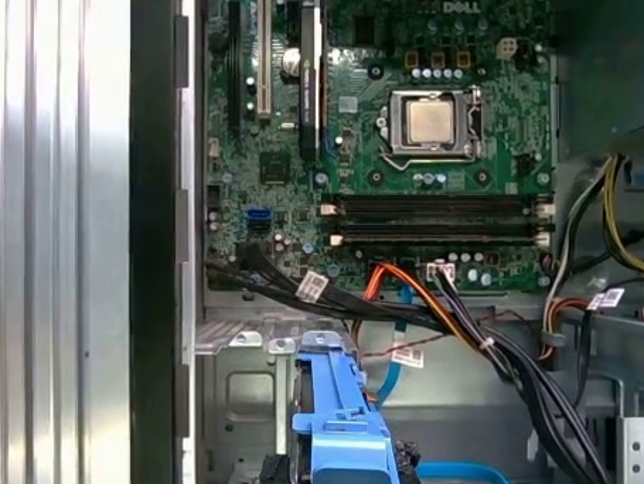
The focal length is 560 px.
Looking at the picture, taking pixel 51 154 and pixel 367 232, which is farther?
pixel 51 154

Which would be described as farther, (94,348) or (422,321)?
(94,348)

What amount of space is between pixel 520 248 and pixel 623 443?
6.84 inches

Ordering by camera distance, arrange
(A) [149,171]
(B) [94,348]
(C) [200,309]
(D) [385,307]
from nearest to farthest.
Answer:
(A) [149,171] → (D) [385,307] → (C) [200,309] → (B) [94,348]

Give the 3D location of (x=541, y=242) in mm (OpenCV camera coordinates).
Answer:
(147, 1, 382)

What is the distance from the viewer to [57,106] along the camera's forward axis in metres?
0.412

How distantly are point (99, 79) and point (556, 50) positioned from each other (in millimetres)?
336

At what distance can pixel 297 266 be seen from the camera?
0.392 meters

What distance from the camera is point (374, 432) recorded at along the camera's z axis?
0.135m

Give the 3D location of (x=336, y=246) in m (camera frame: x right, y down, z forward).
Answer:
(0.010, 0.004, 0.394)

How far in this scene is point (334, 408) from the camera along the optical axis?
0.160 metres

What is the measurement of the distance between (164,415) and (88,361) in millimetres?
203

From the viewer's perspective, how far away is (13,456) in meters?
0.401

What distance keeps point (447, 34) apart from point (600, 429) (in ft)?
0.989

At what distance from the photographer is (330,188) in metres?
0.396

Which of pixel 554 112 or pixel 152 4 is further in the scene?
pixel 554 112

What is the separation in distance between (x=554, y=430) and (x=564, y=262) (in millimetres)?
136

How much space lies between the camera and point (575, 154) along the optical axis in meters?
0.387

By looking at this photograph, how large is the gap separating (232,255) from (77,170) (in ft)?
0.448

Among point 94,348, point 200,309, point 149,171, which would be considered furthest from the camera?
point 94,348

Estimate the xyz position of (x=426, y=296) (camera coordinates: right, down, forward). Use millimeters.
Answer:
(64, 34, 348)

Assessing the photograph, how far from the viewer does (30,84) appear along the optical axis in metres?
0.412

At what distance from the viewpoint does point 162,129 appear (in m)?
0.238
